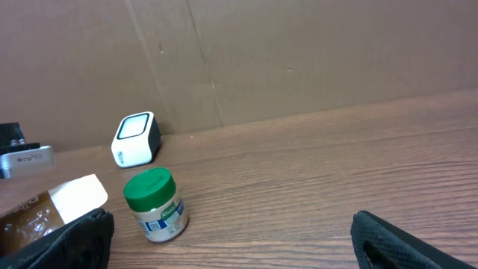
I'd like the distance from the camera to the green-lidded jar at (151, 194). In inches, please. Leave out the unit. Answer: 11.9
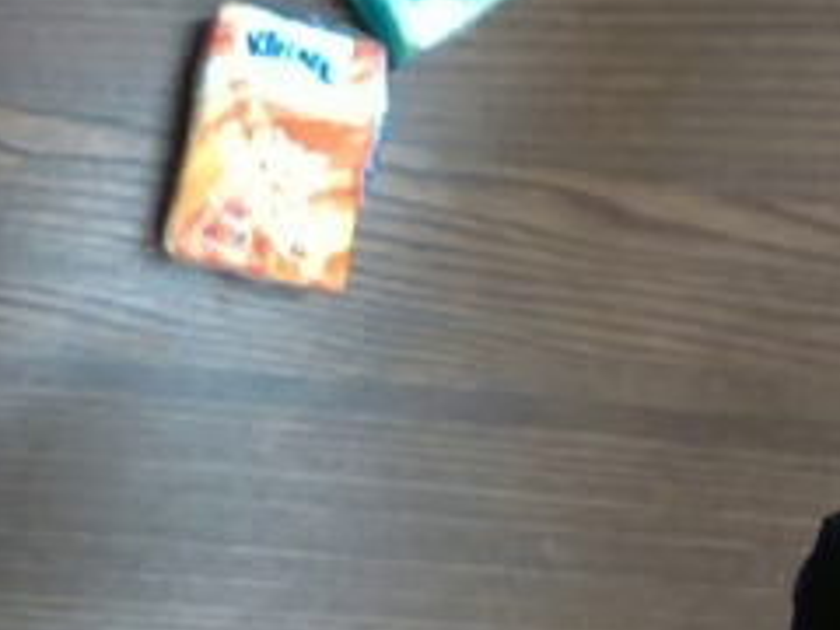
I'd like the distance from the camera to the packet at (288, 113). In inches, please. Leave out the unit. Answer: 12.6
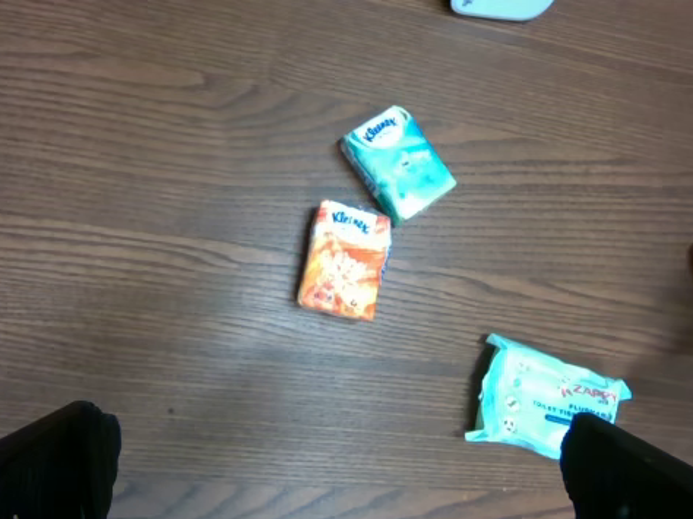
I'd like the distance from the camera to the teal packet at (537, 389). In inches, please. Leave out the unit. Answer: 13.5
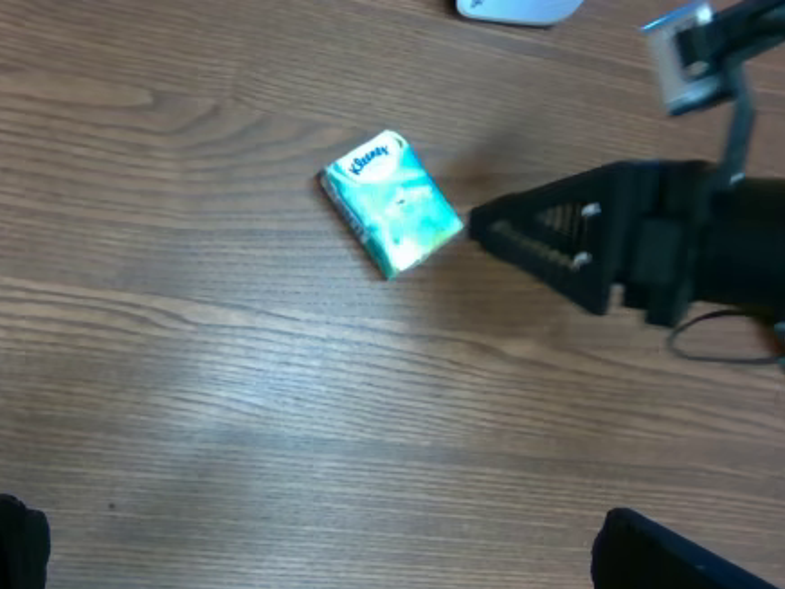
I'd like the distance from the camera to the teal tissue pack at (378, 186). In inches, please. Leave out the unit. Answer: 13.3
